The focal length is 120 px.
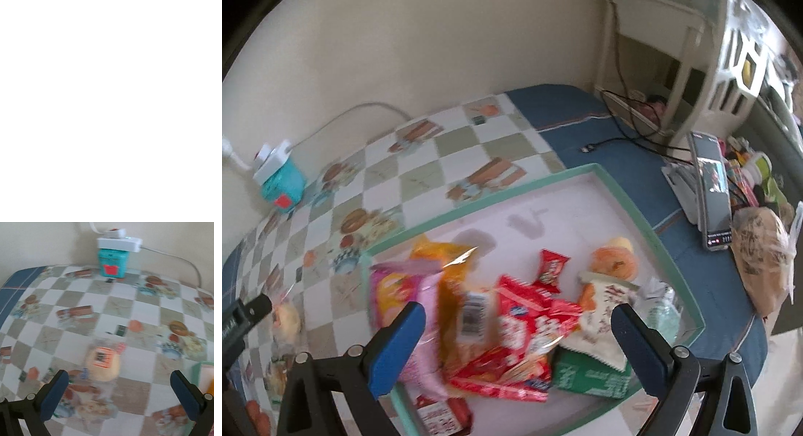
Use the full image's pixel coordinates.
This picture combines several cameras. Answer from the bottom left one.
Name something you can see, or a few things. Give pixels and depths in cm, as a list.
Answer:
- checked tablecloth (139, 311): 27.2 cm
- wrapped bun (103, 363): 17.4 cm

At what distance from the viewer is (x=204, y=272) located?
27.1 cm

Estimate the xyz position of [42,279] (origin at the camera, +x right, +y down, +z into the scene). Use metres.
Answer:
(-0.244, -0.186, 0.379)

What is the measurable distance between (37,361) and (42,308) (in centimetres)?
14.9

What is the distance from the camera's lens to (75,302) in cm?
29.9

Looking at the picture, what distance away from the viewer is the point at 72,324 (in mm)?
266

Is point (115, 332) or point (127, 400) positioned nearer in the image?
point (127, 400)

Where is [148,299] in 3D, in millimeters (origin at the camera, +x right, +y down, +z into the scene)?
(106, -78, 292)

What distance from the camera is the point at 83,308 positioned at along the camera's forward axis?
28.7 centimetres

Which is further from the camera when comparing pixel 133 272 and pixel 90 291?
pixel 133 272

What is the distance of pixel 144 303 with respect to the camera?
0.936ft

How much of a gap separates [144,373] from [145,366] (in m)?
0.012

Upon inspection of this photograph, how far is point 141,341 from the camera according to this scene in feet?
0.768

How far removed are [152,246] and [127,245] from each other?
0.093m

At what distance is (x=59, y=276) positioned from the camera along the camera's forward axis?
1.233 ft

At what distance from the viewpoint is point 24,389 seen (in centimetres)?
19.1

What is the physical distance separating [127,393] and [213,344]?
0.244 metres

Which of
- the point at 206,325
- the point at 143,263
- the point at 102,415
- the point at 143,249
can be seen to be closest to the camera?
the point at 102,415
